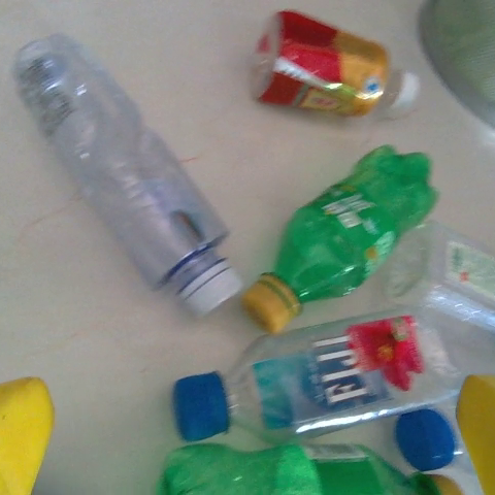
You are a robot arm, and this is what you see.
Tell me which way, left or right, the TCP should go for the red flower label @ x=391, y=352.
right
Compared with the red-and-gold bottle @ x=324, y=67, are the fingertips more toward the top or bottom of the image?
bottom
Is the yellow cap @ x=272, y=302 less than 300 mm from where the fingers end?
yes
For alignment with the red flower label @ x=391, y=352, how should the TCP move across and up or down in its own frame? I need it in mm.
right: 77 and down: 77
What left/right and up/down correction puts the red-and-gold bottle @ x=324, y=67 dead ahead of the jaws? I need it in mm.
right: 52 and up: 63
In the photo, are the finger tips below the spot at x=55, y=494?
no
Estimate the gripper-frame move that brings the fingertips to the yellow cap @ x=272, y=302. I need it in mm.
right: 12, down: 52 and forward: 119
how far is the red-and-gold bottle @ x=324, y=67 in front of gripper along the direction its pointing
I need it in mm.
248
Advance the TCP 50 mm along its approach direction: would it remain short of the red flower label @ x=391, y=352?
yes
